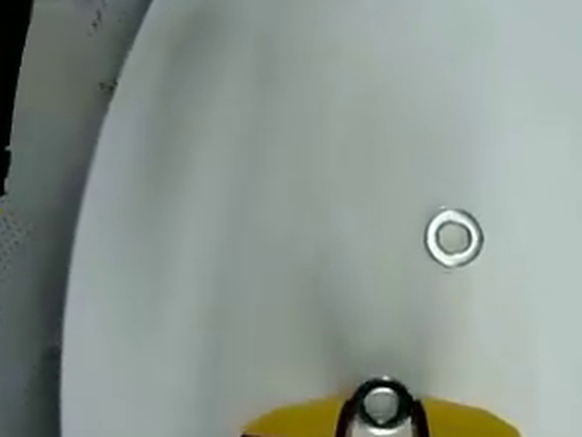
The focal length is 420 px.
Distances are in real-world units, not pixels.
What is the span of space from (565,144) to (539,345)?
7.4 cm

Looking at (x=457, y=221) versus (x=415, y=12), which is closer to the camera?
(x=457, y=221)

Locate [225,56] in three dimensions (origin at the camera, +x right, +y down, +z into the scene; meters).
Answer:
(-0.029, -0.067, 0.165)

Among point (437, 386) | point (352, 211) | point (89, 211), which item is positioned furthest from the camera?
point (89, 211)

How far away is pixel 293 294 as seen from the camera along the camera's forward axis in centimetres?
13.3

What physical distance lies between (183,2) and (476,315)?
0.187m

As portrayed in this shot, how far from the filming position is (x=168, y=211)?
0.150m

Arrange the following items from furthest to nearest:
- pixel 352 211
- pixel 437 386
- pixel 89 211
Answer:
1. pixel 89 211
2. pixel 352 211
3. pixel 437 386

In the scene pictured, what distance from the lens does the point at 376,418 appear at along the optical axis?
117mm

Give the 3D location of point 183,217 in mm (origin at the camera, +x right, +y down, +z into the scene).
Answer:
(-39, 0, 148)

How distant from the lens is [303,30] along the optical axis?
0.161 metres

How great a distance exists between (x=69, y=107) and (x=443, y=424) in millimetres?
191

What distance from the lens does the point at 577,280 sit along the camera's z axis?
0.375ft

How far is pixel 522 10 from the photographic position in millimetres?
145

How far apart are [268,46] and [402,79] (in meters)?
0.057

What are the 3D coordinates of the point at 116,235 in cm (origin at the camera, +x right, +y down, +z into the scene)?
(-6.8, 0.6, 15.3)

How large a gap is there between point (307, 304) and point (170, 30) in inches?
5.45

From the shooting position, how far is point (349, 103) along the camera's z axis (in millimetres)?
147

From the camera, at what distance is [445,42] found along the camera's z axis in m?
0.147

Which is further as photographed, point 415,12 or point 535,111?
point 415,12

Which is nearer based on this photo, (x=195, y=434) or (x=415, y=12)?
(x=195, y=434)

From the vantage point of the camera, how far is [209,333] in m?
0.135

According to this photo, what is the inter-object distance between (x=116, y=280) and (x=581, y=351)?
16.6 centimetres
